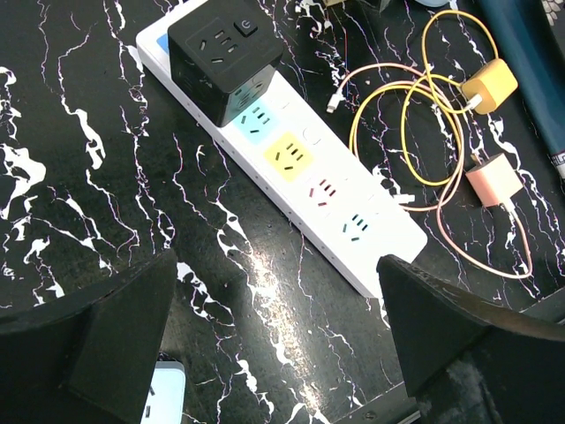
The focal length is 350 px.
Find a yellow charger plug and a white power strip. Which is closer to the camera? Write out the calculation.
Yellow charger plug: pixel (493, 83), depth ≈ 36.7 cm
White power strip: pixel (281, 143), depth ≈ 29.2 cm
Comparison: 29.2 < 36.7
Closer: white power strip
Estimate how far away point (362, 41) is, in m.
0.367
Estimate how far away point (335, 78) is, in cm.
35.1
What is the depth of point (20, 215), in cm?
26.1
